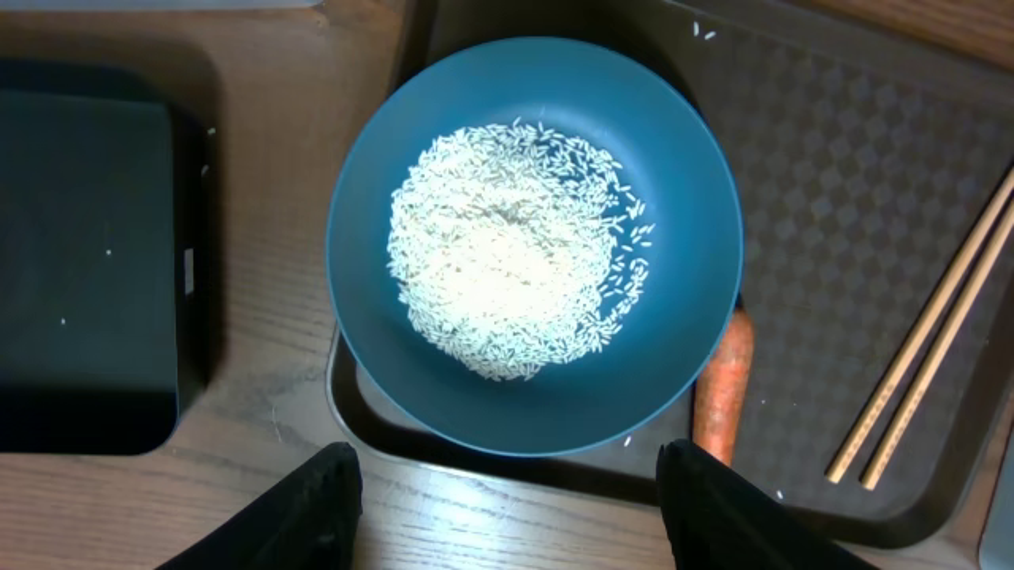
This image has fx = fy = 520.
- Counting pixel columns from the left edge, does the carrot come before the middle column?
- no
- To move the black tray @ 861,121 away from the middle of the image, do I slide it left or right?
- right
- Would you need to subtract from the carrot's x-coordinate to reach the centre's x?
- yes
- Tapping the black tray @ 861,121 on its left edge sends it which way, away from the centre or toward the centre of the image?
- away from the centre
